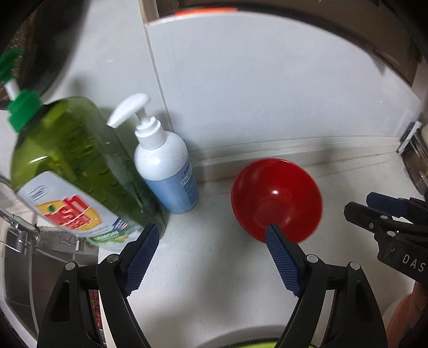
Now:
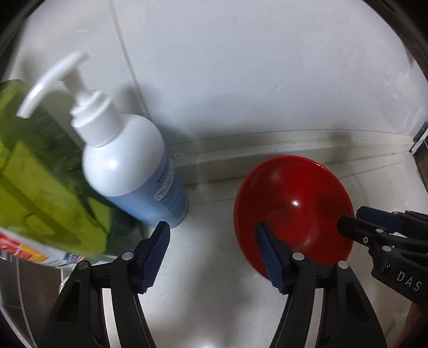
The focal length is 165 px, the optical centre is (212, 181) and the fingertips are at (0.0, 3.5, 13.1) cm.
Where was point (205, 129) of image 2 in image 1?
[211, 141]
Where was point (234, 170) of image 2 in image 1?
[231, 171]
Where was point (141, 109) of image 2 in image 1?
[168, 127]
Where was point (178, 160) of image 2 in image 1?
[192, 163]
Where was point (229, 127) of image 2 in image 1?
[227, 140]
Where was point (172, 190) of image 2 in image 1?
[190, 181]
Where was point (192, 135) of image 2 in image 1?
[202, 145]
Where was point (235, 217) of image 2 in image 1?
[233, 206]
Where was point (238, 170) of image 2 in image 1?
[234, 171]
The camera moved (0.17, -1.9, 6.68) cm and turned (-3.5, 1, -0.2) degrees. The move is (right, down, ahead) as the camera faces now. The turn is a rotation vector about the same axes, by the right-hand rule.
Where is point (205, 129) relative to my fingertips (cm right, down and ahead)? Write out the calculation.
In image 1: (211, 141)
Lens distortion: small
Without the rotation = (211, 141) rotated by (3.5, -1, 0.2) degrees = (208, 130)
Parallax in x = 208 - 205 = 3 px, too small to triangulate
Estimated depth: about 15.1 cm
Right of the camera: about -0.7 cm
Down from the camera: about -5.0 cm
From the fingertips = (right, down, depth) - fingertips = (-0.7, -5.0, 15.1) - (0.0, 3.5, 13.1) = (-0.7, -8.5, 2.0) cm
Between the fingers? no
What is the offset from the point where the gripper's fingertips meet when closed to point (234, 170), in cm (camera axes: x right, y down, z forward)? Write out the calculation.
In image 1: (231, 171)
Lens distortion: small
Without the rotation = (231, 171) rotated by (3.5, -1, 0.2) degrees = (228, 161)
Parallax in y = 161 - 170 = -9 px, too small to triangulate
Estimated depth: about 19.5 cm
Right of the camera = (x - centre x) * depth / focal length = (234 - 212) * 19.5 / 165 = 2.6 cm
Down from the camera = (y - centre y) * depth / focal length = (170 - 181) * 19.5 / 165 = -1.3 cm
From the fingertips = (right, down, depth) - fingertips = (2.6, -1.3, 19.5) - (0.0, 3.5, 13.1) = (2.6, -4.8, 6.4) cm
Between the fingers? no
